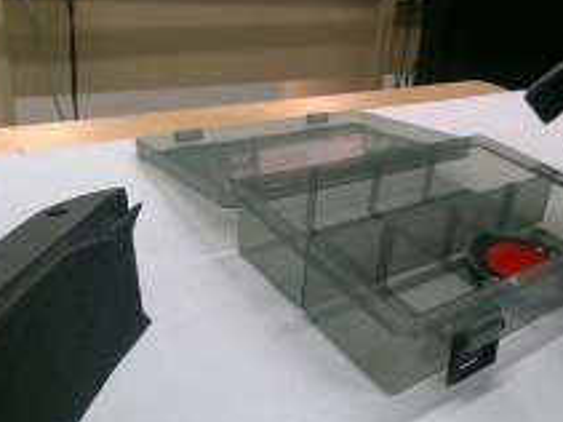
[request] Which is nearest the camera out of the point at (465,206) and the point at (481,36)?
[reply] The point at (465,206)
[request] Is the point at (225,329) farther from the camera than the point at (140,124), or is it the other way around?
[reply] The point at (140,124)
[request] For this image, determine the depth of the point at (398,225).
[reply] 28 cm
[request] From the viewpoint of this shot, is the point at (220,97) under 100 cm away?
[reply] No
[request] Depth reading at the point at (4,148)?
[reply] 46 cm
